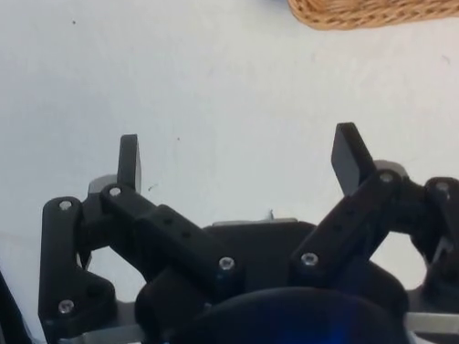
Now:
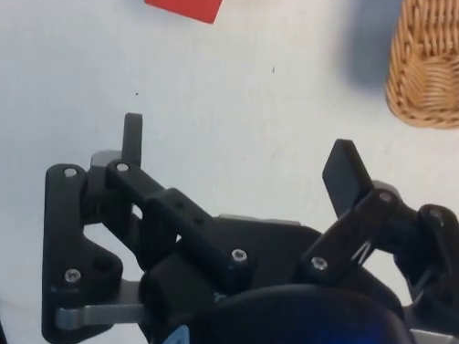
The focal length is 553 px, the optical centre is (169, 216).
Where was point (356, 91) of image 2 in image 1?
[274, 3]
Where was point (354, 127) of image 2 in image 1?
[279, 38]
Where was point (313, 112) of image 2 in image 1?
[238, 27]
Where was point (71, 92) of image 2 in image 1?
[14, 27]
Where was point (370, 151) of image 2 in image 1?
[298, 61]
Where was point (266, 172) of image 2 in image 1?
[205, 89]
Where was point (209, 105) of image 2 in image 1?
[142, 28]
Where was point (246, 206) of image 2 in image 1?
[193, 124]
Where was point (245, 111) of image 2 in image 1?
[175, 32]
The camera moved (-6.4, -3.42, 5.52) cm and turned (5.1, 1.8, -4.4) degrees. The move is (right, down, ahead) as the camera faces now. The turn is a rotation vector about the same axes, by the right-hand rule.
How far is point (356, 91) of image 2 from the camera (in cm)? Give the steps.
In image 1: (274, 3)
Lens distortion: small
With the camera's turn undone = (274, 3) rotated by (-5.1, -1.8, 4.4) degrees = (267, 66)
Parallax in x = 267 − 356 = -89 px
Pixels from centre = 267 − 169 = 98 px
Depth = (focal length × move right − pixels from centre × move ahead) ÷ parallax = (553 × (-6.4) − 98 × 5.52) ÷ (-89) = (-3539.2 − 540.96) ÷ (-89) = -4080.16 ÷ (-89) = 45.8 cm
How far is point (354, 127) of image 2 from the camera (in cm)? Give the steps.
In image 1: (279, 38)
Lens distortion: small
With the camera's turn undone = (279, 38) rotated by (-5.1, -1.8, 4.4) degrees = (270, 100)
Parallax in x = 270 − 354 = -84 px
Pixels from centre = 270 − 169 = 101 px
Depth = (focal length × move right − pixels from centre × move ahead) ÷ parallax = (553 × (-6.4) − 101 × 5.52) ÷ (-84) = (-3539.2 − 557.52) ÷ (-84) = -4096.72 ÷ (-84) = 48.8 cm
